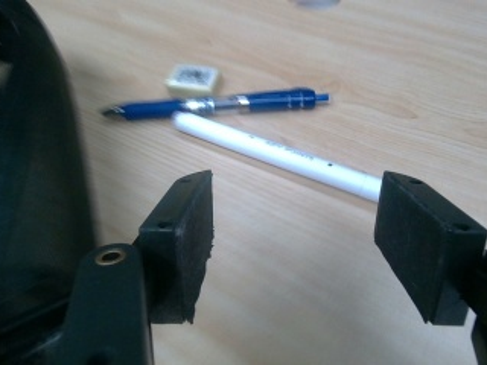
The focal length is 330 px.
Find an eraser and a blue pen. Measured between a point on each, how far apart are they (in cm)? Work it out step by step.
Eraser: pixel (192, 79), depth ≈ 22.1 cm
Blue pen: pixel (300, 98), depth ≈ 21.2 cm
Offset across the image ≈ 7.3 cm
Depth offset = 22.1 − 21.2 = 0.9 cm
Distance = √(offset across the image² + depth offset²) = √(7.3² + 0.9²) = 7.4 cm
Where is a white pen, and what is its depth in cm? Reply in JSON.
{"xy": [347, 178], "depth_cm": 18.1}
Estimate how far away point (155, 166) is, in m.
0.199
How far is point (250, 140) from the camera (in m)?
0.196
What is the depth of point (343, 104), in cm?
22.0
